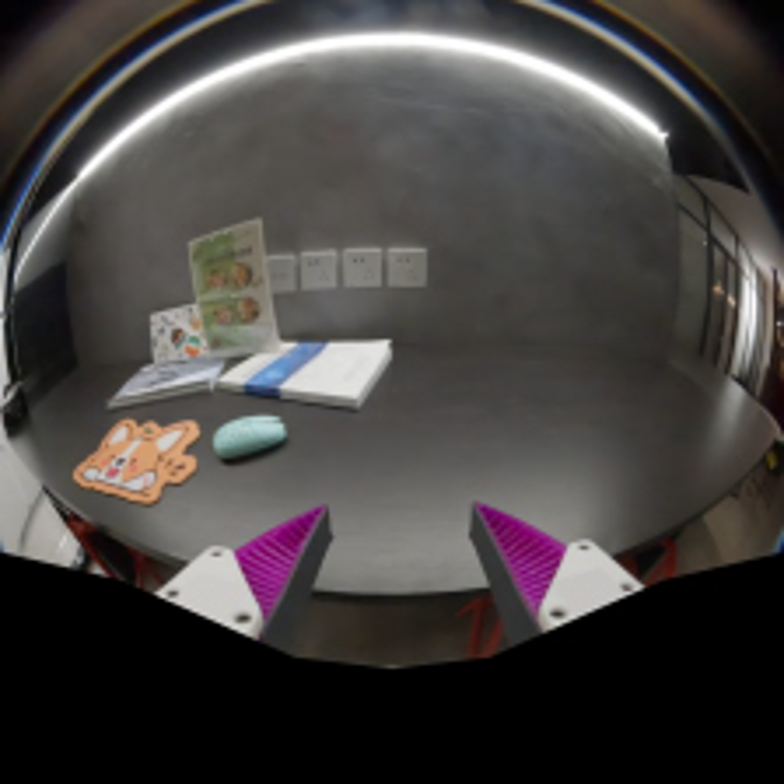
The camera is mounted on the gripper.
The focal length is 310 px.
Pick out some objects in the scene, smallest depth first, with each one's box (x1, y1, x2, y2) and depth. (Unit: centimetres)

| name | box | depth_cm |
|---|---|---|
| mint green computer mouse | [214, 416, 287, 458] | 36.3 |
| white paper stack | [217, 340, 392, 410] | 55.0 |
| gray notebook | [108, 357, 224, 410] | 55.2 |
| white wall socket | [266, 256, 298, 294] | 65.8 |
| white wall socket | [301, 252, 336, 290] | 66.2 |
| white wall socket | [343, 248, 382, 287] | 66.5 |
| white wall socket | [388, 248, 427, 287] | 66.6 |
| white patterned card | [150, 304, 210, 364] | 68.3 |

